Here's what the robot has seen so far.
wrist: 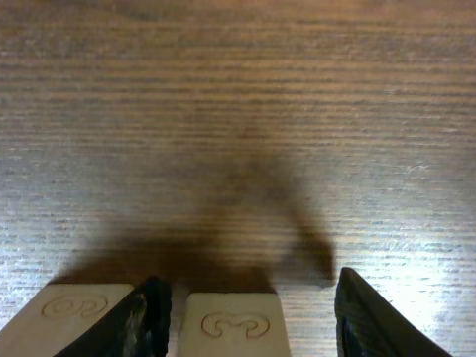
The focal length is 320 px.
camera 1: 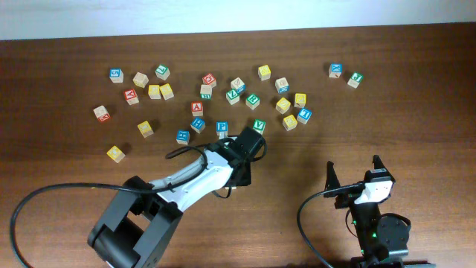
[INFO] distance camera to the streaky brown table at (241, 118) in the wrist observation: 90 mm.
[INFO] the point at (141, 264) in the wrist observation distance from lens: 102 mm.
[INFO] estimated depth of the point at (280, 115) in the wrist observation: 89 mm.
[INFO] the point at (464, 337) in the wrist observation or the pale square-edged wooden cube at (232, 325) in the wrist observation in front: The pale square-edged wooden cube at (232, 325) in the wrist observation.
